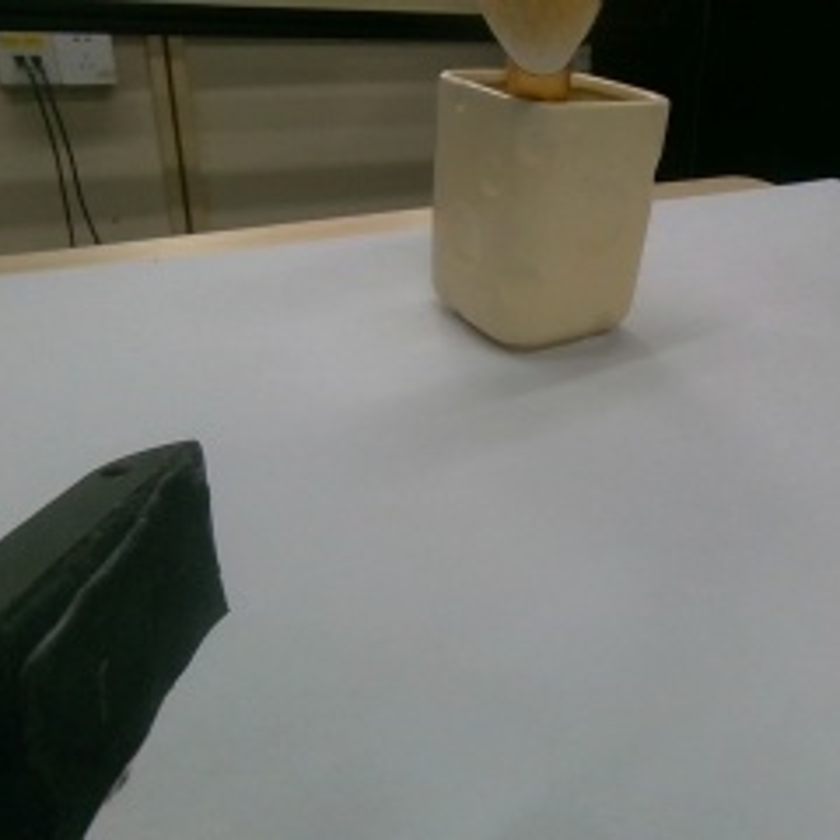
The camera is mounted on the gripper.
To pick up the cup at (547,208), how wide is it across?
9.7 cm

